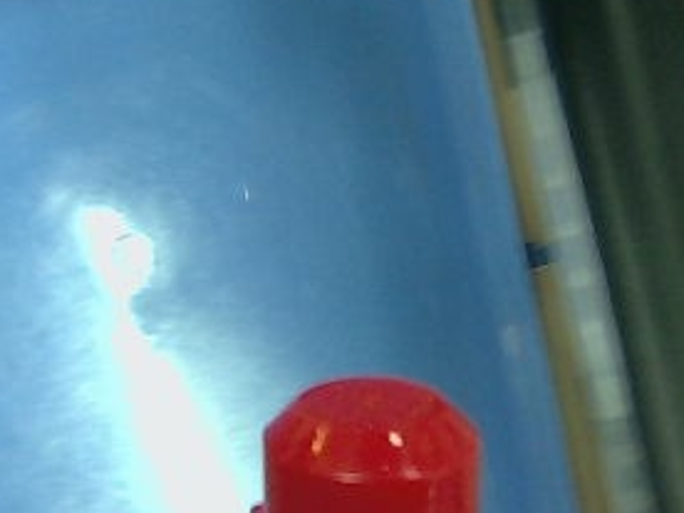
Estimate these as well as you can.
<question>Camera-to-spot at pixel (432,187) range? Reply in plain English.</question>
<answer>The spot at pixel (432,187) has a depth from the camera of 40.7 cm.</answer>
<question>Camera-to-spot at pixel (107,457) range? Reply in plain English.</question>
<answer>The spot at pixel (107,457) has a depth from the camera of 41.9 cm.</answer>
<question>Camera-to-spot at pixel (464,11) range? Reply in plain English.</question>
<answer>The spot at pixel (464,11) has a depth from the camera of 37.4 cm.</answer>
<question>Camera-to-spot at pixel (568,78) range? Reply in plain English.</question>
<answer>The spot at pixel (568,78) has a depth from the camera of 23.3 cm.</answer>
